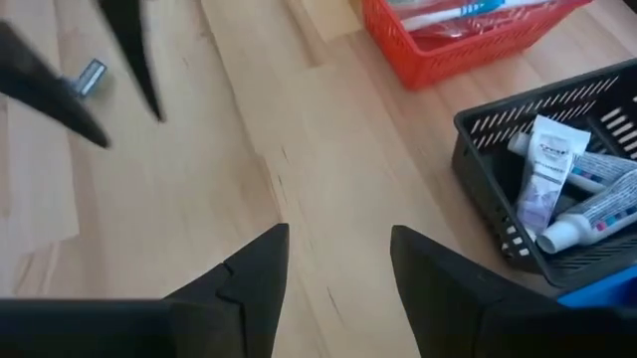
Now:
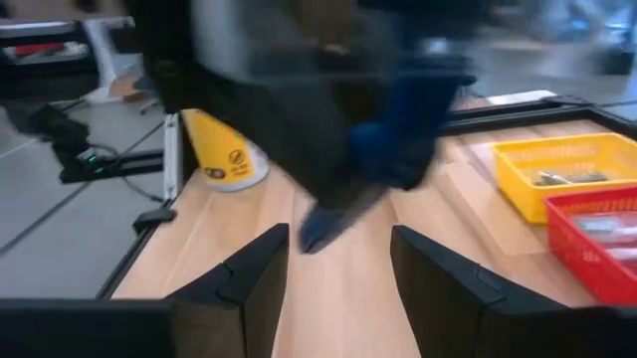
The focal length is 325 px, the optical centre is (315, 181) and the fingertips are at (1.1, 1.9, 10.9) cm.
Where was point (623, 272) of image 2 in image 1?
[411, 45]
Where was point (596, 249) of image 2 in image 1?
[394, 22]
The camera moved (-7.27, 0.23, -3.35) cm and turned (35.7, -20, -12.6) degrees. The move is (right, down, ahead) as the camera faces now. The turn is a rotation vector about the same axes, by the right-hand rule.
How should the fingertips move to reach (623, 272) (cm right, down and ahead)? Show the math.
In image 1: (411, 45)
Lens distortion: small
Without the rotation = (411, 45) rotated by (-35.7, 20, 12.6) degrees = (559, 294)
Parallax in x = 559 - 623 = -64 px
Pixels from centre = 559 - 315 = 244 px
Depth = (focal length * move right - pixels from centre * move ahead) / parallax = (325 * (-7.27) - 244 * (-3.35)) / (-64) = (-2362.75 - (-817.4)) / (-64) = -1545.35 / (-64) = 24.1 cm
Right of the camera ≈ 23.1 cm
Down from the camera ≈ 6.9 cm
Offset = (right, down, depth) - fingertips = (23.1, 6.9, 24.1) - (1.1, 1.9, 10.9) = (22.0, 5.0, 13.2) cm
Between the fingers? no
